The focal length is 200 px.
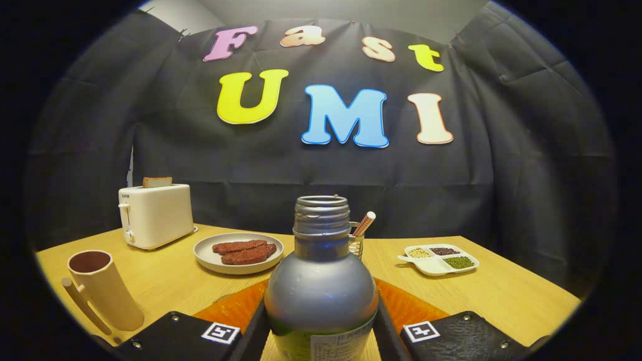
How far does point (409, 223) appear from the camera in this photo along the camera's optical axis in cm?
67.7

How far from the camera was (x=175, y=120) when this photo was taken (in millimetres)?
712

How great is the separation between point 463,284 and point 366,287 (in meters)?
0.314

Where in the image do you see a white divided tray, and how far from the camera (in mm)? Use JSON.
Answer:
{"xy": [427, 267], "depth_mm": 327}

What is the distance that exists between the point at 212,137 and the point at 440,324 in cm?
85.1

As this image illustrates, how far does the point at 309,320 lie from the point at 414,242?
53.2cm

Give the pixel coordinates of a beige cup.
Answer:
(100,291)

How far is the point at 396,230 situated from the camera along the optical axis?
67.8 centimetres

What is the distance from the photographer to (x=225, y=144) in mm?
703

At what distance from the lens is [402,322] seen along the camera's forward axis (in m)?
0.070

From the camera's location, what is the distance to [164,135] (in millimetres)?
708

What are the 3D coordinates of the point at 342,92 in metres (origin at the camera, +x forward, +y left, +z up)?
(0.724, -0.080, 0.394)

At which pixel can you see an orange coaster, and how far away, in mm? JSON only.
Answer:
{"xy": [412, 306], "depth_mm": 84}

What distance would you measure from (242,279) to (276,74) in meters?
0.832

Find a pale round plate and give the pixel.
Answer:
[208,260]

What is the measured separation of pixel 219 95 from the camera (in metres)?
0.719

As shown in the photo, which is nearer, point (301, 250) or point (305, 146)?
point (301, 250)

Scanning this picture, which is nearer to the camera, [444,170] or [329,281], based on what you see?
[329,281]

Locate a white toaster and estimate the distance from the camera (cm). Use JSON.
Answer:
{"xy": [156, 215], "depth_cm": 35.3}

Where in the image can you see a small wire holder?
(356,244)

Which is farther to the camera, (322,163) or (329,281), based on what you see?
(322,163)

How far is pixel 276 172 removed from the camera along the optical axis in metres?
0.695

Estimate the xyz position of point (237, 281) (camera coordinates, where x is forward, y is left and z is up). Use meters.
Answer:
(0.263, 0.134, -0.178)
